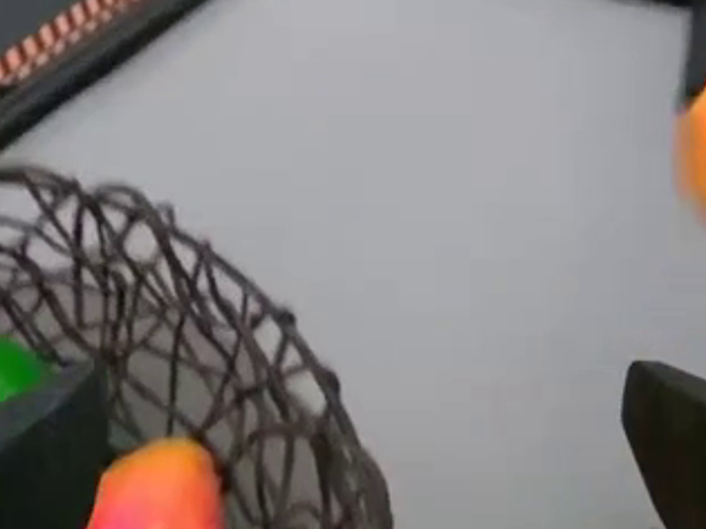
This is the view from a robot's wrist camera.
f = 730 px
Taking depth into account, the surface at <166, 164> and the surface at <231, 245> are 0.078 m apart.
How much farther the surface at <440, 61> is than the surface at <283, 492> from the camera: 0.271 m.
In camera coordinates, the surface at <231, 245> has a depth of 0.397 m.
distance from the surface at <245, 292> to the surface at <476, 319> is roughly 0.170 m
